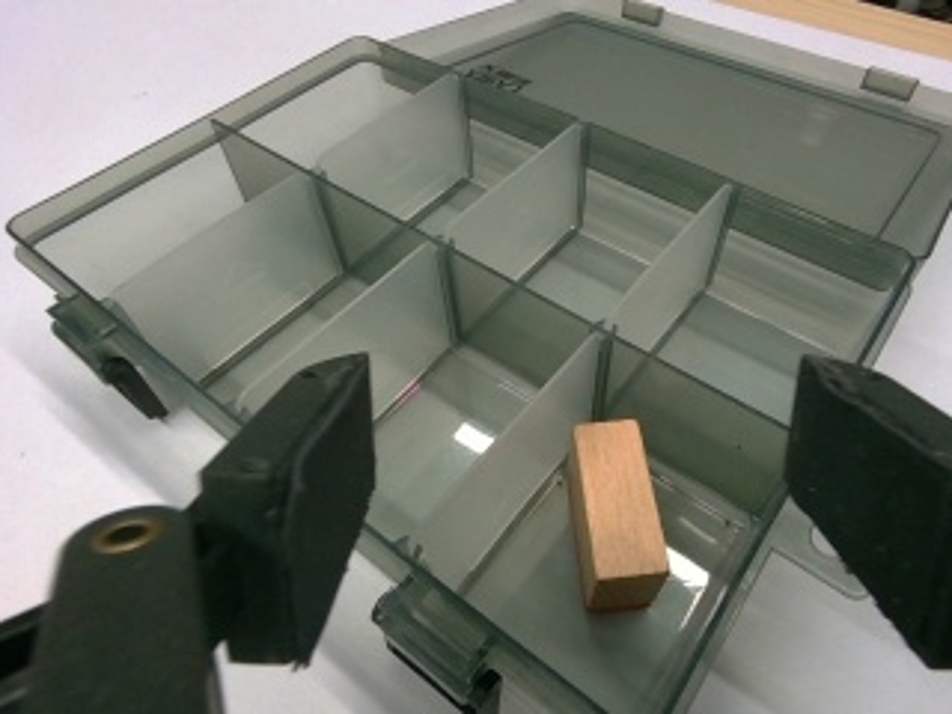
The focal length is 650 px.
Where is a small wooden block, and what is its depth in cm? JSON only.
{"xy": [614, 516], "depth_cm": 13.2}
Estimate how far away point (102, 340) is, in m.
0.153
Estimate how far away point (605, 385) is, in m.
0.153
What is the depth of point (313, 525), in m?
0.072
